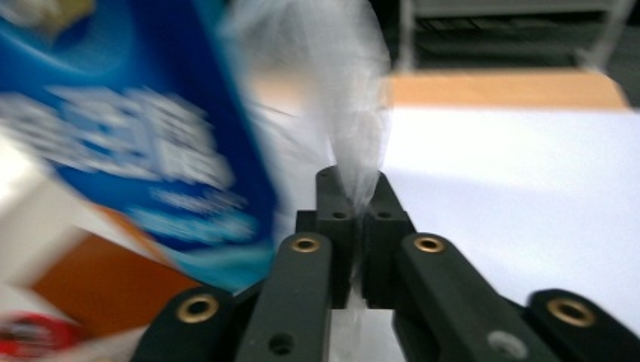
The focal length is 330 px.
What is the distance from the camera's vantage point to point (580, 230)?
216mm

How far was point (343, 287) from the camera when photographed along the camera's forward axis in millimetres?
83

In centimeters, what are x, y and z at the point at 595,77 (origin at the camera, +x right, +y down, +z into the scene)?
(29.0, -10.8, 34.2)

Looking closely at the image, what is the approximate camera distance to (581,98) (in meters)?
0.319

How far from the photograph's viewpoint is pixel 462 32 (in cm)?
172.3

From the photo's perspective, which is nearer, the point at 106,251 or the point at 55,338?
the point at 55,338

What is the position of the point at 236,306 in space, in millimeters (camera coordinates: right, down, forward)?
(-15, 23, 61)

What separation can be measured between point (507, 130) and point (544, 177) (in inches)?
2.33

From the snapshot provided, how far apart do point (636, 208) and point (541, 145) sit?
7.7 centimetres

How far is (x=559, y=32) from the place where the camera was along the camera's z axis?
155.2 centimetres

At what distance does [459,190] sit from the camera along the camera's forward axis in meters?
0.257

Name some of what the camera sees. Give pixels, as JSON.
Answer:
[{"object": "blurred blue pouch", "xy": [151, 113]}]

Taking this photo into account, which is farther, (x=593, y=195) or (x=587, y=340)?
(x=593, y=195)

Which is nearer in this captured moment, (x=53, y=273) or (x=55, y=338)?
(x=55, y=338)

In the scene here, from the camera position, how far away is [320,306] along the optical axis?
5.5cm

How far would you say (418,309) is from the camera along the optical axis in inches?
2.70

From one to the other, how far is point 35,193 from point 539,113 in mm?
425

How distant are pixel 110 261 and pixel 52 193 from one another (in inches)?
4.17
